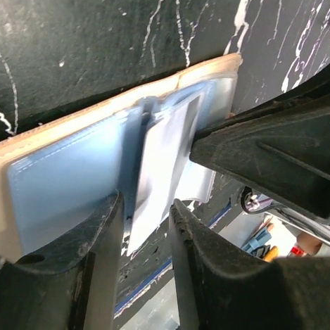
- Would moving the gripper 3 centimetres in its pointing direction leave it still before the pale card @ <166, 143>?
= no
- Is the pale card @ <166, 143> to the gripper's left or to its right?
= right
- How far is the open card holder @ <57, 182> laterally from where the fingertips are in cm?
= left by 3.2
